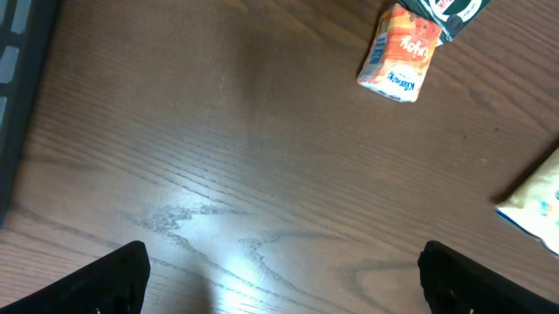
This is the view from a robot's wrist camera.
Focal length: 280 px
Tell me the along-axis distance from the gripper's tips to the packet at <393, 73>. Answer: 7.4 inches.
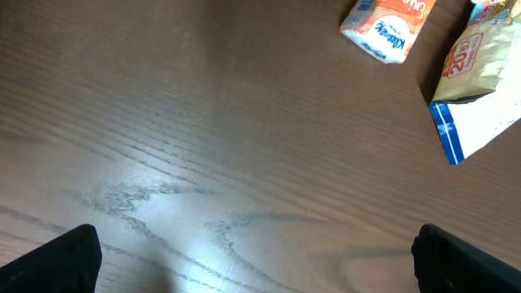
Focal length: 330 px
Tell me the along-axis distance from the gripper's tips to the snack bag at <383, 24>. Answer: 7.3 inches.
